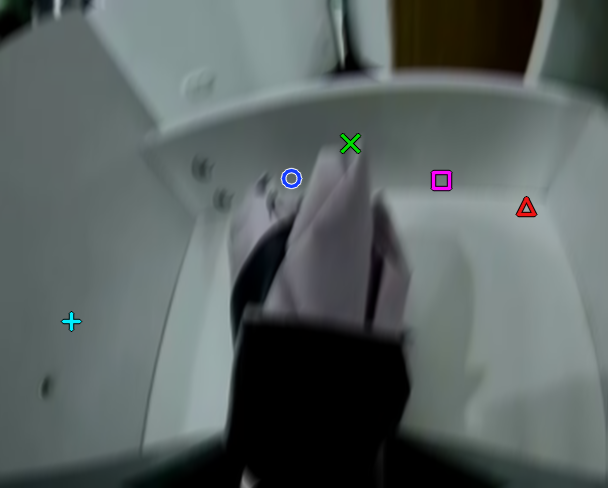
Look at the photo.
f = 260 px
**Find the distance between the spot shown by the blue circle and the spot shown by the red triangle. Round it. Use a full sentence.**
The actual distance between the spot shown by the blue circle and the spot shown by the red triangle is close to 17 cm.

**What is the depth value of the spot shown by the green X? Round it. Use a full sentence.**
The spot shown by the green X sits 16 cm from the camera.

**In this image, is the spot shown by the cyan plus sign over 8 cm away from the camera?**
yes

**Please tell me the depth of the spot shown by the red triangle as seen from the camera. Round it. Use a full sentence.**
The distance from the camera to the spot shown by the red triangle is 16 cm.

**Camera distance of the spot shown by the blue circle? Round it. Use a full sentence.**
The spot shown by the blue circle is at a depth of 19 cm.

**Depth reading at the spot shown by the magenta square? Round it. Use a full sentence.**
The depth of the spot shown by the magenta square is 17 cm.

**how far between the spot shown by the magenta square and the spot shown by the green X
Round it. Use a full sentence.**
The direct distance between the spot shown by the magenta square and the spot shown by the green X works out to 7 cm.

